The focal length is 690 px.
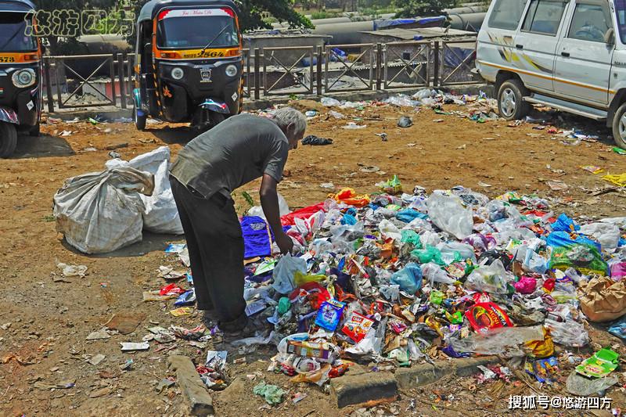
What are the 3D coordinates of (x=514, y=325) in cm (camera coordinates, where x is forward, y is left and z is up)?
(471, -138, -80)

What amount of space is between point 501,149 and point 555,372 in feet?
20.3

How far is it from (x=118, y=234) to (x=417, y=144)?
5.76 m

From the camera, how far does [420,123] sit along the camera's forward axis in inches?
478

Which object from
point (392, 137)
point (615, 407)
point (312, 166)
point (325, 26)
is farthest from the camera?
point (325, 26)

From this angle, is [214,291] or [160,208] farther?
[160,208]

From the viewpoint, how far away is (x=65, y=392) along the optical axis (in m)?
4.02

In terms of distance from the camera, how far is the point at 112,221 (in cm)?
584

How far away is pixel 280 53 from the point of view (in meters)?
18.1

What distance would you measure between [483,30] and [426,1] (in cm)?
1652

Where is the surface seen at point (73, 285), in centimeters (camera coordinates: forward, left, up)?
(533, 186, -59)

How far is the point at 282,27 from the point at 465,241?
2078 cm

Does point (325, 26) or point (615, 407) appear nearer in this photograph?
point (615, 407)

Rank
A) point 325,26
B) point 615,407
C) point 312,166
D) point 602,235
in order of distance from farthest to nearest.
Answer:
point 325,26 > point 312,166 > point 602,235 > point 615,407

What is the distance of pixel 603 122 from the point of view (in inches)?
452

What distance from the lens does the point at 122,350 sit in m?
4.46

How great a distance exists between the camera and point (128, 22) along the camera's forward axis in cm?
2098

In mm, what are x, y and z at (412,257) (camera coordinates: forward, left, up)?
(5363, -777, -378)

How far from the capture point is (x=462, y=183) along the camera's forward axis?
828cm

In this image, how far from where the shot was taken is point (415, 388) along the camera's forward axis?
4.17 meters

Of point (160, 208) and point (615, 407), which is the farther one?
point (160, 208)

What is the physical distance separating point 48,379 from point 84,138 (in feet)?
25.2

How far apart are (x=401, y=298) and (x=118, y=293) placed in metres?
2.14
